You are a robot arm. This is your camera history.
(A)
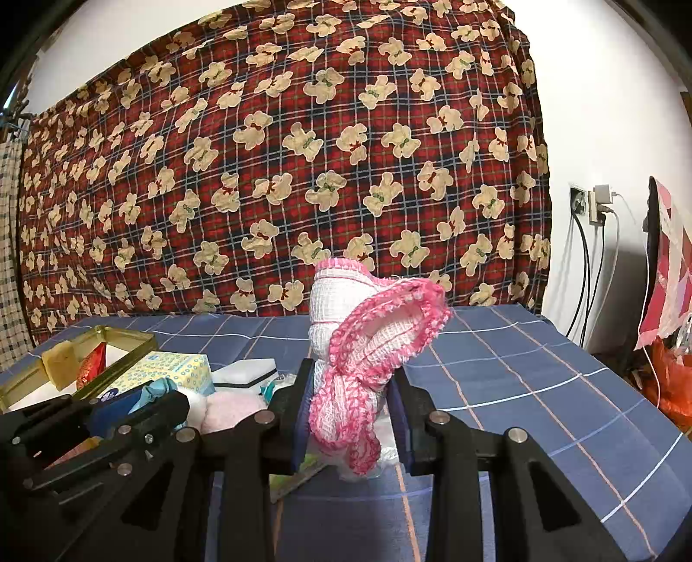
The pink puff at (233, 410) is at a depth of 205 mm.
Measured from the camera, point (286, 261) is 491 mm away.
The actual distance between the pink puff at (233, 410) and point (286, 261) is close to 333 mm.
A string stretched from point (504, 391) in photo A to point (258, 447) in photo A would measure 290 mm.
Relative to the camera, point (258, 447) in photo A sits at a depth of 64 mm.
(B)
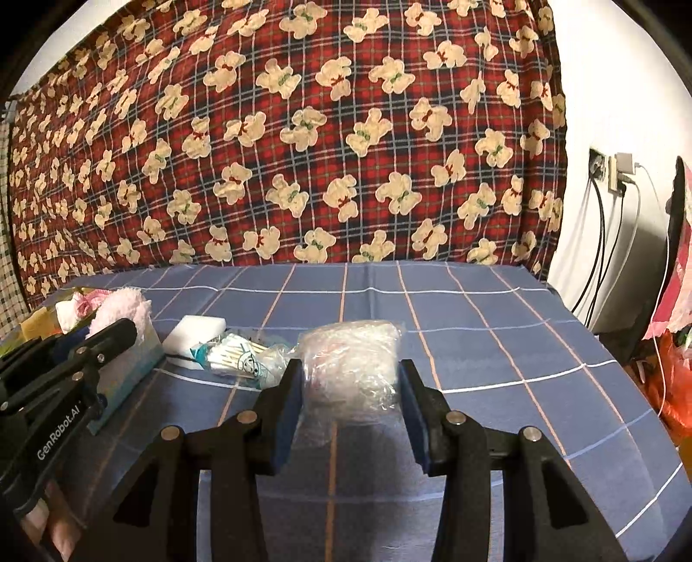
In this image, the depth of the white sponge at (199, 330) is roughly 225 mm.
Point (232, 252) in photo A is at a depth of 470 mm.
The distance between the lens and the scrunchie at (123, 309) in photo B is 124 mm.
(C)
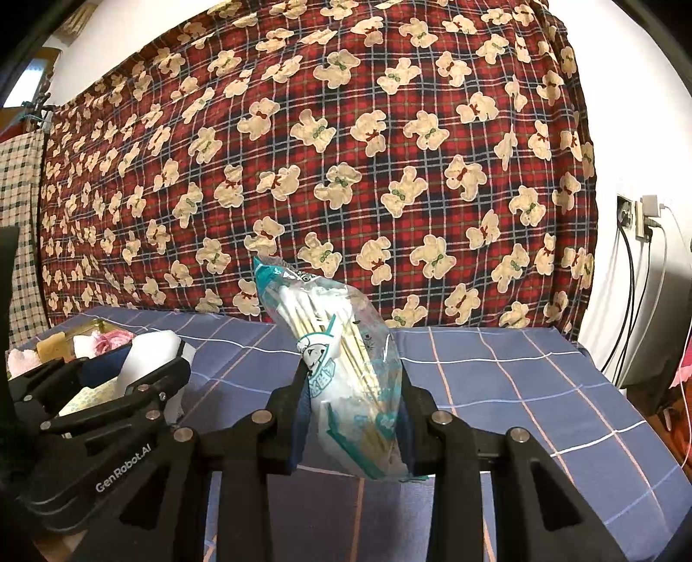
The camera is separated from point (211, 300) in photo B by 351 mm.
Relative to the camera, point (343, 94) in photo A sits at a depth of 389 mm.
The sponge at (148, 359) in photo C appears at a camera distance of 133 mm.
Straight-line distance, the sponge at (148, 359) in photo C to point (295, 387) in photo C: 116 mm.
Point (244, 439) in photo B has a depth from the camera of 66 mm.
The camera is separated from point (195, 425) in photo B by 170 mm.
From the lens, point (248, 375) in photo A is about 254 mm away.
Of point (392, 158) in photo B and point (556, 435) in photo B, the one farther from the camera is point (392, 158) in photo B.
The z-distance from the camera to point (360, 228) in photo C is 417 mm.
